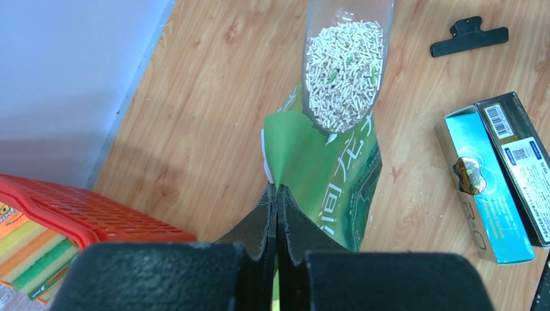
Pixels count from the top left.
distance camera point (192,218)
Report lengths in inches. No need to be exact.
About 19 inches
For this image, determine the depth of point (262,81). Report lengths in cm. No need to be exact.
About 49 centimeters
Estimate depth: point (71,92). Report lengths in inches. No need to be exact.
About 19 inches
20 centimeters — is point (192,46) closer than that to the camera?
No
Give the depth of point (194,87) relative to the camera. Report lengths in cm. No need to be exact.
About 52 centimeters
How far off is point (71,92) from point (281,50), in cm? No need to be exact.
About 37 centimeters
